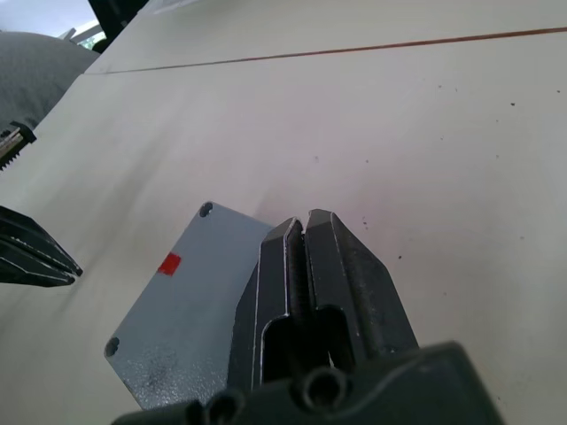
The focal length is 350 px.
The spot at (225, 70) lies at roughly 31.7cm from the camera.
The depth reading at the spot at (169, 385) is 10.5cm.
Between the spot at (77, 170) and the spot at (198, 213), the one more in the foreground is the spot at (198, 213).
